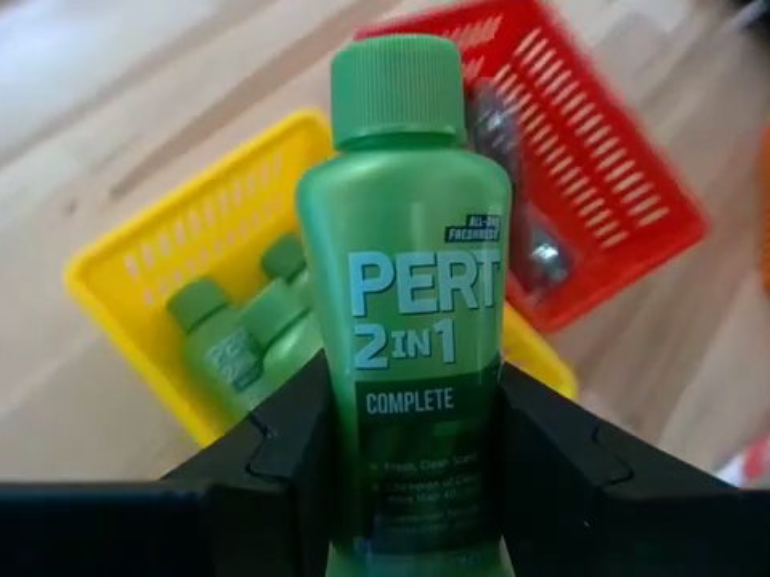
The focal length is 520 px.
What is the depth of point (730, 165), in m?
0.430
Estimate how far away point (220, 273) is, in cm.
24.6
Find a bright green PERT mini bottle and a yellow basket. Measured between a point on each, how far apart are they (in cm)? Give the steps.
Bright green PERT mini bottle: at (405, 201), depth ≈ 7.8 cm
Yellow basket: at (204, 233), depth ≈ 23.3 cm
Offset in the image plane ≈ 7.7 cm
Depth offset = 23.3 - 7.8 = 15.5 cm
Distance = √(offset in the image plane² + depth offset²) = √(7.7² + 15.5²) = 17.3 cm
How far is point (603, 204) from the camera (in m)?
0.332
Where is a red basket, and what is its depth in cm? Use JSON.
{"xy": [603, 189], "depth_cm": 33.0}
